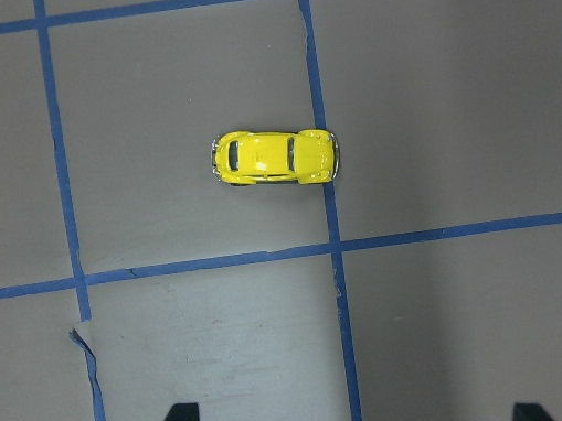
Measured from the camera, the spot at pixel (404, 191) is 470 mm away.
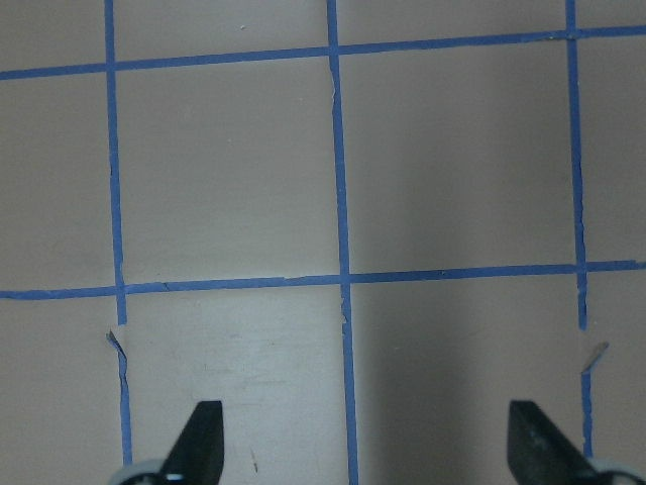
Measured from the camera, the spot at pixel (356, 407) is 490 mm away.
